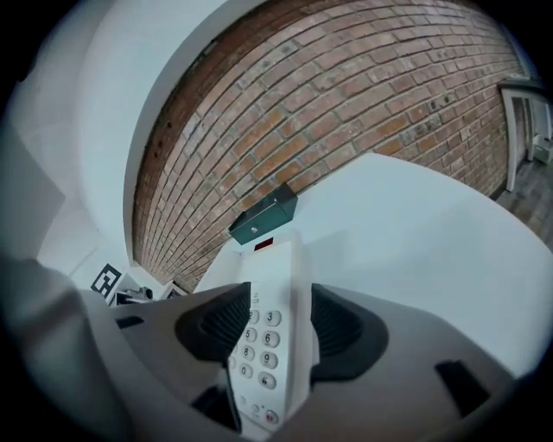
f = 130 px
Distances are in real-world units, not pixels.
The point at (164, 198) lies at a distance from the point at (359, 141) of about 101.8 cm.
In camera coordinates, the point at (182, 184) has a depth of 57.2 cm.
The distance from the camera to the point at (240, 234) is 45.4 cm.
The point at (164, 198) is at a depth of 64.5 cm.
Of the point at (384, 261) and the point at (170, 159), the one nearer the lens is the point at (384, 261).
Looking through the camera, the point at (359, 141) is about 36.2 cm away.
The camera sees the point at (249, 174) at a depth of 49.7 cm.
